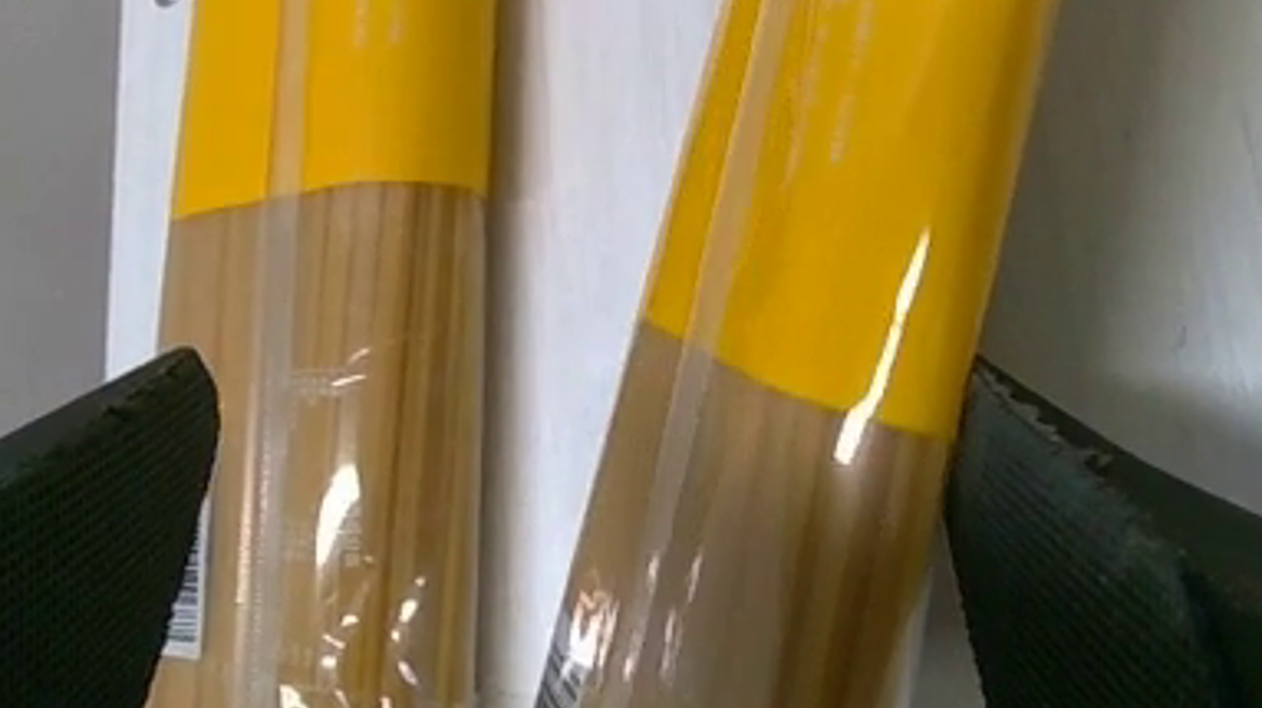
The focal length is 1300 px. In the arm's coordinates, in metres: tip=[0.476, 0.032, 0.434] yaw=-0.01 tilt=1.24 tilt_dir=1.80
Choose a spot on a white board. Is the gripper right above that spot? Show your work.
White board: pixel (588, 11)
Going straight down, the gripper lands at: (814, 427)
Error right in the image ≈ -0.044 m
Error up in the image ≈ 0.082 m
Image right, in the arm's axes = (cos(yaw), sin(yaw)) = (cos(-0.01), sin(-0.01)) = (1.000, -0.010)
Image up, in the arm's axes = (-sin(yaw), cos(yaw)) = (0.010, 1.000)
Move = error right × image right + error up × image up = -0.044 × (1.000, -0.010) + 0.082 × (0.010, 1.000) = (-0.043, 0.082) m
Target = tip + move = (0.476, 0.032) + (-0.043, 0.082) = (0.433, 0.114) m
Length of the move = √((-0.043)² + 0.082²) = 0.093 m
Lined up (within 0.02 m)? 0.093 ≥ 0.02, so no
